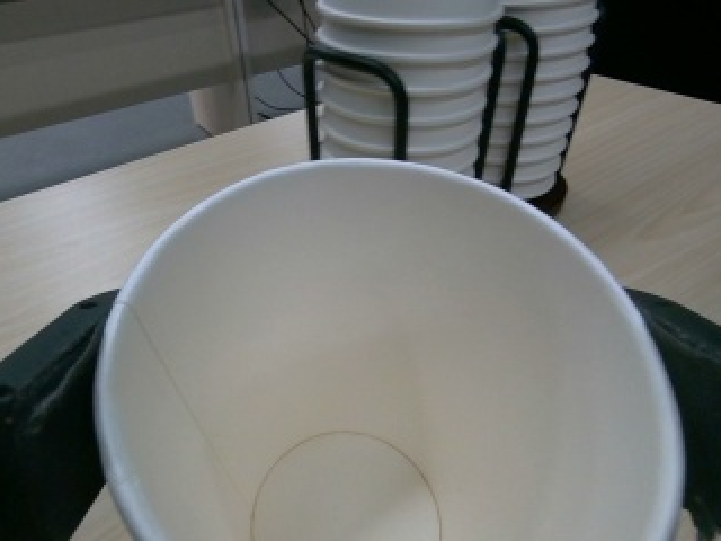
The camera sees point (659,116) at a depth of 51.2 cm.
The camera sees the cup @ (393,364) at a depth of 12.9 cm.
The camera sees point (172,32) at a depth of 145.3 cm.
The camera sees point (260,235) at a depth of 9.5 cm.
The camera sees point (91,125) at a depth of 214.7 cm.
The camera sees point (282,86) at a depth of 228.7 cm.
